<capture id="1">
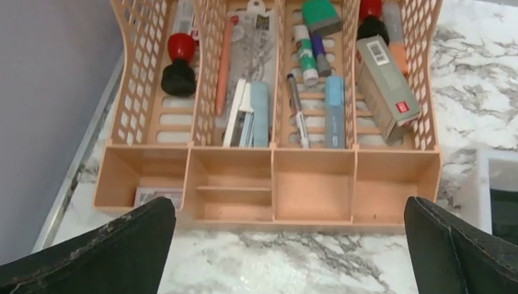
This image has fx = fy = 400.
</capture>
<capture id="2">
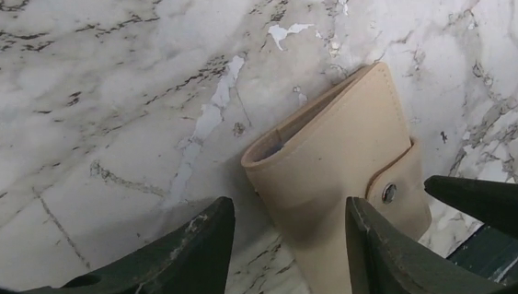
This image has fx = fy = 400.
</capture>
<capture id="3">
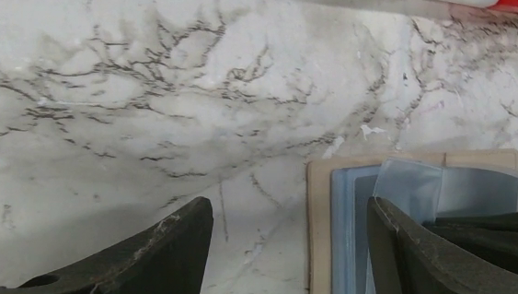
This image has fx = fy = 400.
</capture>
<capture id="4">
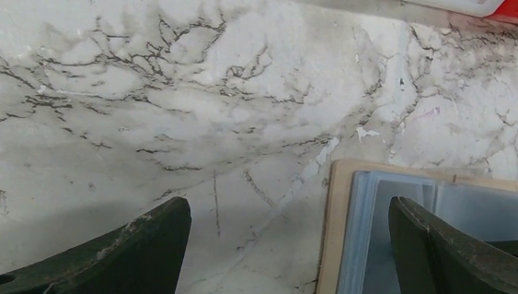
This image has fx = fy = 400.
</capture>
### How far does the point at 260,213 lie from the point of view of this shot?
21cm

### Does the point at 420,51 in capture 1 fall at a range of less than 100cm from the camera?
yes

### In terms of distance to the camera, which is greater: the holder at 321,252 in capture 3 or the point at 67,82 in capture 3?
the holder at 321,252 in capture 3

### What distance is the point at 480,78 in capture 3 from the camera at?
28cm

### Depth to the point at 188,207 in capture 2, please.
15cm

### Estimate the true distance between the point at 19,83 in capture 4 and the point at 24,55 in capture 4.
1cm

